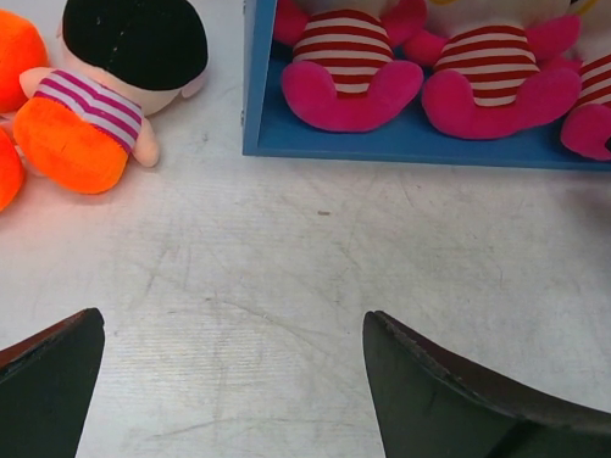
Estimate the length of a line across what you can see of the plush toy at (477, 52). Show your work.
Real size ~ 12.1 cm
Endpoints: (406, 52), (561, 52)
Size in the image = 561 - 406 = 155 px
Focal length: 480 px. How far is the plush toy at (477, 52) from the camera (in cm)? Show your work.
Depth = focal length * real size / size in the image = 480 * 12.1 / 155 = 37.5 cm
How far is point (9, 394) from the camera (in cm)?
9.2
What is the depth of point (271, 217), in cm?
40.5
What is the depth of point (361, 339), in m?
0.38
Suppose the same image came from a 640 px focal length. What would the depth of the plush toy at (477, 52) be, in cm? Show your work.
Depth = focal length * real size / size in the image = 640 * 12.1 / 155 = 50.0 cm
